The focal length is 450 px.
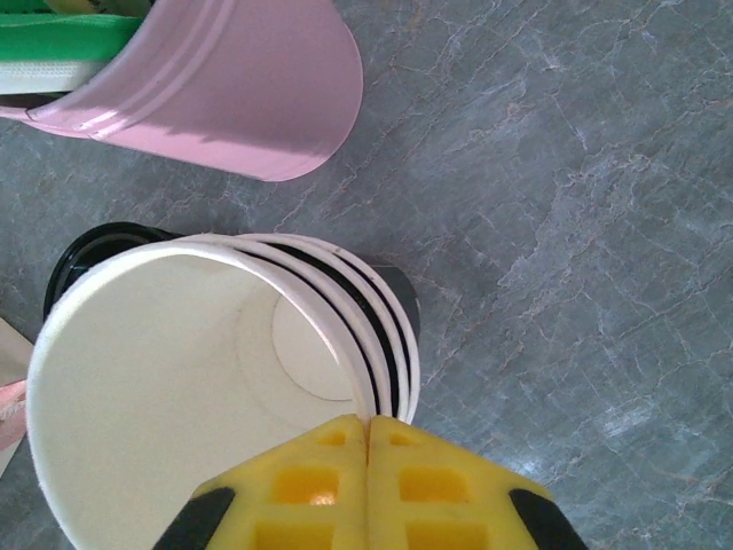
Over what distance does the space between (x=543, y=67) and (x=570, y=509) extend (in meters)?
0.24

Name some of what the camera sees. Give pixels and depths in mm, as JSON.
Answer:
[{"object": "pink straw holder", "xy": [252, 92], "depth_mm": 147}, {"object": "top paper cup", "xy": [149, 401], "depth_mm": 138}]

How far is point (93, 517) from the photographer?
0.393 feet

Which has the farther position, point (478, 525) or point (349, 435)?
point (349, 435)

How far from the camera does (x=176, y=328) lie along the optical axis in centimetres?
14.1

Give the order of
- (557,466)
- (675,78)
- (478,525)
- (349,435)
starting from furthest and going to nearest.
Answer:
1. (557,466)
2. (675,78)
3. (349,435)
4. (478,525)

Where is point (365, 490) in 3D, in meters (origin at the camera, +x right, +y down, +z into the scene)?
(-0.001, 0.031, 0.063)

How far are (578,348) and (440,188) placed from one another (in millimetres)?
114

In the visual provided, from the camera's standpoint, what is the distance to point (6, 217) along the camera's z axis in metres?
0.30

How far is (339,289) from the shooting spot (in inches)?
4.41

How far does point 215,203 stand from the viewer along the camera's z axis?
0.879 ft

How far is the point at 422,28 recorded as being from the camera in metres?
0.24

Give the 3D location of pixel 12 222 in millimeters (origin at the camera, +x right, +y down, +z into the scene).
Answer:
(-240, -32, 296)

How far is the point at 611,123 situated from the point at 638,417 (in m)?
0.15

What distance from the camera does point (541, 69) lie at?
0.23 metres

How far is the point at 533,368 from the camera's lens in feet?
0.80

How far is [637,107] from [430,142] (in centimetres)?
10.4

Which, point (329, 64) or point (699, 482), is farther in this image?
point (699, 482)
